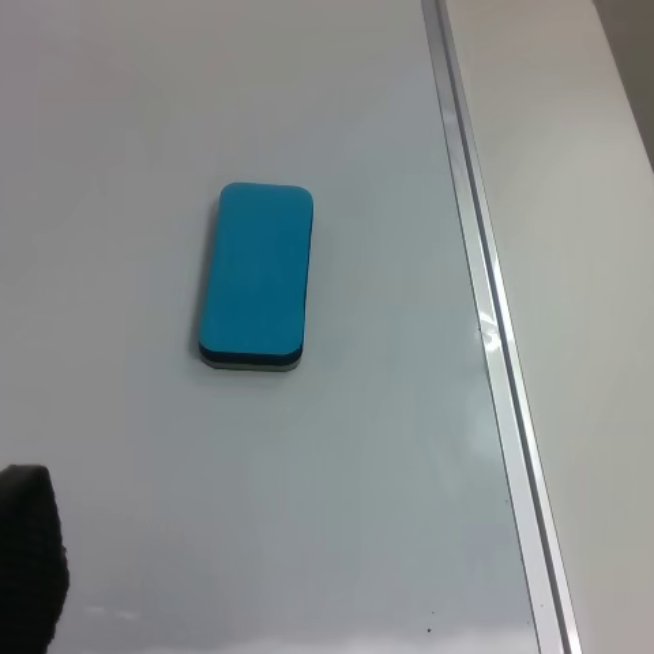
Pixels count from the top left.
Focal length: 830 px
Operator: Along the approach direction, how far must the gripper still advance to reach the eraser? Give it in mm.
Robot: 320 mm
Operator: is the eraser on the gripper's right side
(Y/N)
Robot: N
